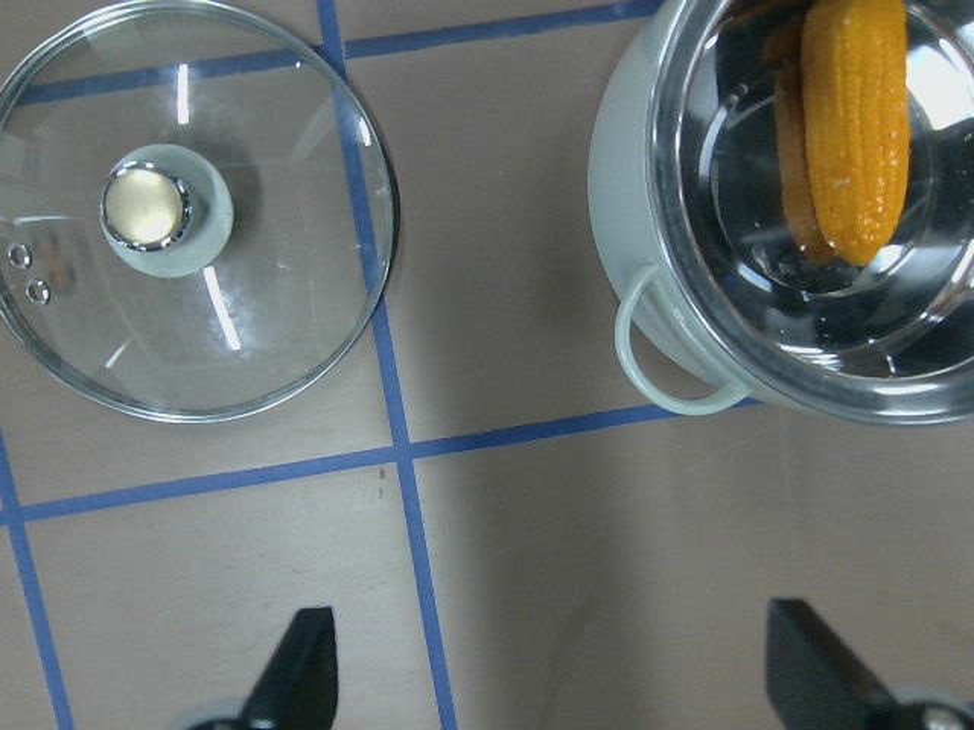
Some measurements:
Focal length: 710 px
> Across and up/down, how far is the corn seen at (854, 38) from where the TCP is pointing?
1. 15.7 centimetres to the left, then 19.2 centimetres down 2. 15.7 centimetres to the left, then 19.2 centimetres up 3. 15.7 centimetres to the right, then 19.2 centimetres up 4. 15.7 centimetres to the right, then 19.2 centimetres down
3
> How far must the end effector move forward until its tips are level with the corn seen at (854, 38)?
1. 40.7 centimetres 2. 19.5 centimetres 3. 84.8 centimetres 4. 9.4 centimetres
2
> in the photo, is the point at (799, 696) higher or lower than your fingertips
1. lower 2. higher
1
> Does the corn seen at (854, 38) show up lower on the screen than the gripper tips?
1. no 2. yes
1
